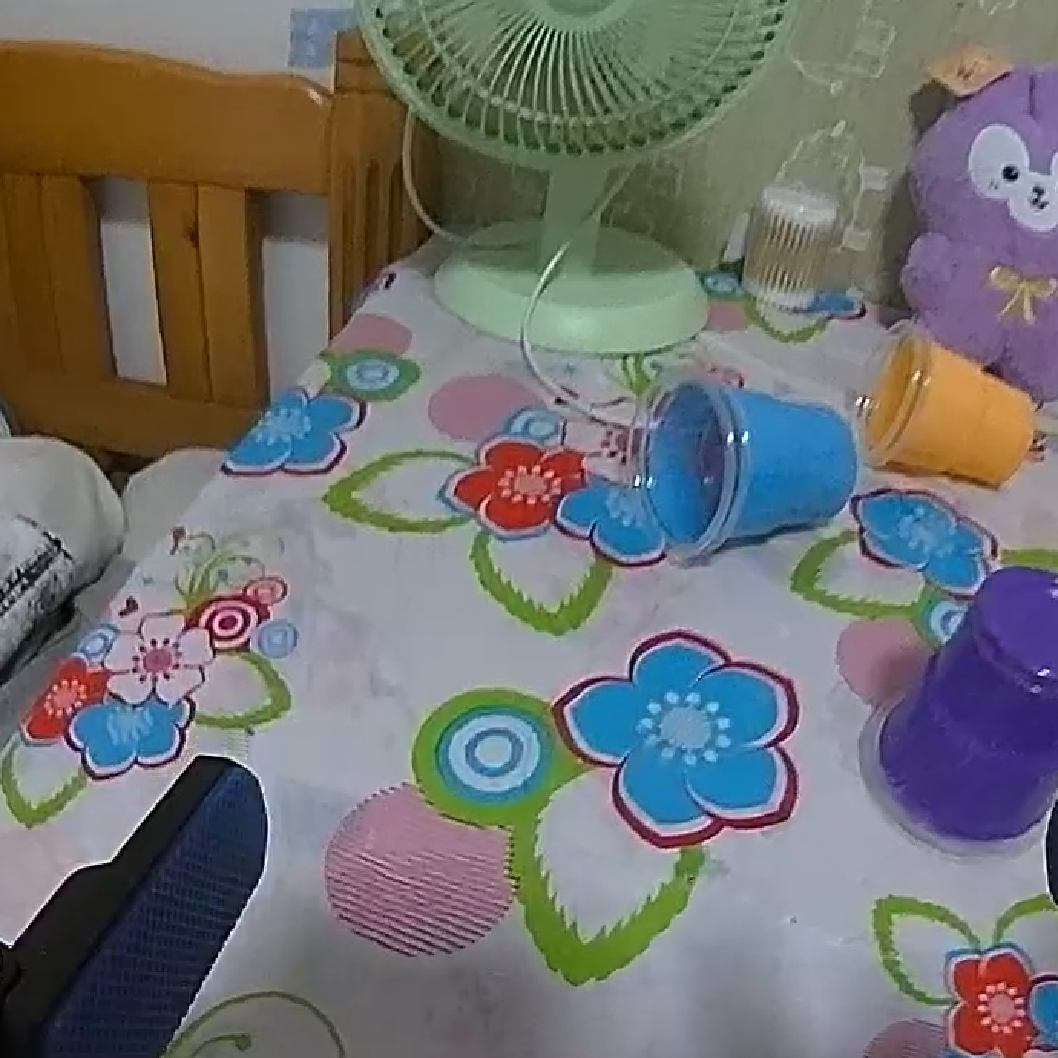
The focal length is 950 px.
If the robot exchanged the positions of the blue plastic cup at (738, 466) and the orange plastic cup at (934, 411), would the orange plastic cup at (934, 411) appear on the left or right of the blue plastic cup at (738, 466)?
Left.
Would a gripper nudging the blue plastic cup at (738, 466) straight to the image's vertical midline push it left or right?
Left.
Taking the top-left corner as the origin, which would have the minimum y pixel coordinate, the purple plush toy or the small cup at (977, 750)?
The purple plush toy.
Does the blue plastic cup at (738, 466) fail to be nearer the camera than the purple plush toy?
No.
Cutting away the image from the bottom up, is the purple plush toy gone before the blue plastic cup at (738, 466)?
No.
